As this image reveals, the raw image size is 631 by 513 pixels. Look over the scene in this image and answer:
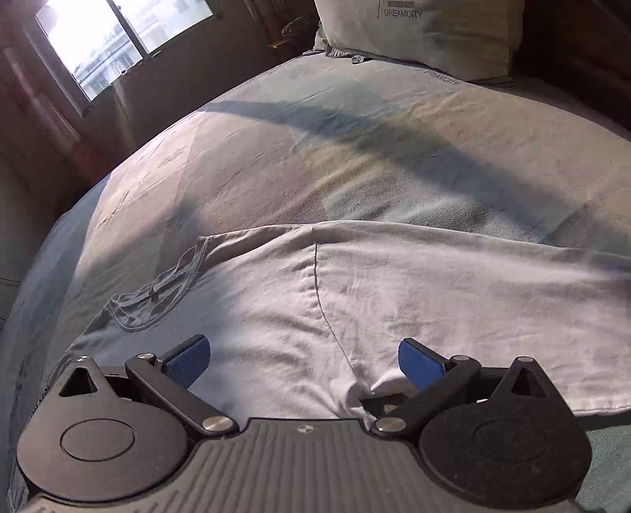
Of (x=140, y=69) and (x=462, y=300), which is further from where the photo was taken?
(x=140, y=69)

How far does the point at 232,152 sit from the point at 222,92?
6.042ft

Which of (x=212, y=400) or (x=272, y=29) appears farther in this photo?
(x=272, y=29)

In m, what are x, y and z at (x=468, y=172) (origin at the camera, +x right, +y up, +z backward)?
(0.170, 0.102, -0.261)

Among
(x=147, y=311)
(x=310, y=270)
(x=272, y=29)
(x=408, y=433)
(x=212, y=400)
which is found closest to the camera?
(x=408, y=433)

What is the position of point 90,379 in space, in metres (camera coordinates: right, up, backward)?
(-0.064, -0.033, -0.066)

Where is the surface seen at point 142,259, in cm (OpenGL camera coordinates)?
(-25.5, 1.7, -41.2)

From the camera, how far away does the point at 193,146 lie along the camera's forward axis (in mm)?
676

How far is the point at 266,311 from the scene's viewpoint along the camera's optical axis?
25.2cm

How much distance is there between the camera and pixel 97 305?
0.402 metres

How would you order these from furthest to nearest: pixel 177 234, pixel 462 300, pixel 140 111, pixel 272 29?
pixel 140 111, pixel 272 29, pixel 177 234, pixel 462 300

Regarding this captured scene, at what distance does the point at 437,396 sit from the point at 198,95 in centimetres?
241.0

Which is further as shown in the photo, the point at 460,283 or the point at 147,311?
the point at 147,311

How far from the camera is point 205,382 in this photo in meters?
0.229

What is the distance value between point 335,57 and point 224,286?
0.900m

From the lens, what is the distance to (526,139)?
250mm

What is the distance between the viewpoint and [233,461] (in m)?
0.048

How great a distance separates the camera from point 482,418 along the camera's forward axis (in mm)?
54

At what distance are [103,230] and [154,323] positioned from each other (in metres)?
0.476

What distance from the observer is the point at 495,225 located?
211 millimetres

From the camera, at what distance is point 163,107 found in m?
1.844

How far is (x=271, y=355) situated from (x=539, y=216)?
261 millimetres

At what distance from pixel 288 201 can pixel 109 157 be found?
8.061 ft
